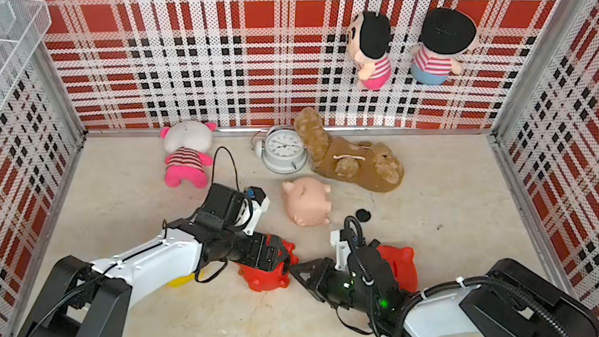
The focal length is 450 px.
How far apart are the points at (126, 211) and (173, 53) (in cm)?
40.1
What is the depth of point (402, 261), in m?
0.874
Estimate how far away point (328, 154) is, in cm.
106.4
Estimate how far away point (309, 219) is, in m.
0.998
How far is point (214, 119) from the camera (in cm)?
128.2
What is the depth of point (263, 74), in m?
1.156
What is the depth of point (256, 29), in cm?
104.8
